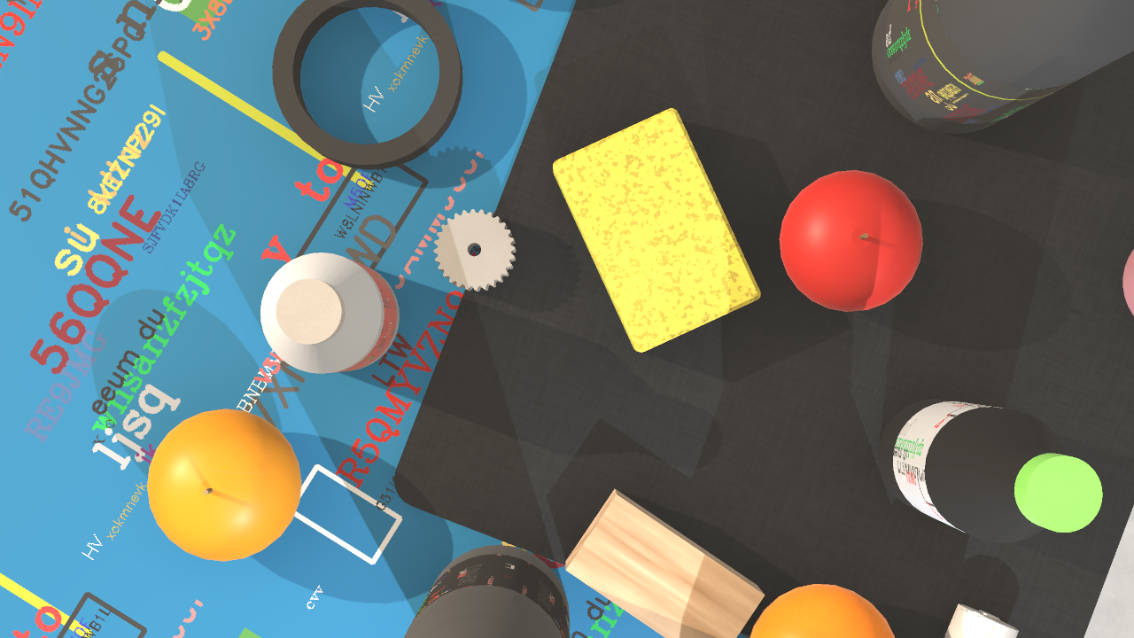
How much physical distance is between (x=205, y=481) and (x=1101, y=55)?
1.497 ft

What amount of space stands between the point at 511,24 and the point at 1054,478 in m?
0.391

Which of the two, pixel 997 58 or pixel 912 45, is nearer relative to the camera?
pixel 997 58

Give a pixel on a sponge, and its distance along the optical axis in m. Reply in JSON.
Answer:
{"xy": [656, 230], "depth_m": 0.857}

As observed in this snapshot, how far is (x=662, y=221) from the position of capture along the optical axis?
0.857 m

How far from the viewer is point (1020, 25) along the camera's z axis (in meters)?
0.657

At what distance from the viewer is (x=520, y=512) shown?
2.917ft

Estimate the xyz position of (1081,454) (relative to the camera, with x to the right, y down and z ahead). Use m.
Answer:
(0.272, 0.071, 0.890)

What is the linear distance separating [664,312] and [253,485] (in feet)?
0.728

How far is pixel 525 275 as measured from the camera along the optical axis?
0.891 meters

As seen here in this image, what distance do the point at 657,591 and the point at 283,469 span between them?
0.198 metres

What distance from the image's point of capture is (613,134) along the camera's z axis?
0.860m

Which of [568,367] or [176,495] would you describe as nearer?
[176,495]

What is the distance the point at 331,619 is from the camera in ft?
2.922

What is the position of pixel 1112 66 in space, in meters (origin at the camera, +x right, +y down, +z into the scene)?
(0.289, -0.134, 0.893)

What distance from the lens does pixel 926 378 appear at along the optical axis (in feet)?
2.920

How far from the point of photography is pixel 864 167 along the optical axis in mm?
892

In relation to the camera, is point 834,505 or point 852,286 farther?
point 834,505
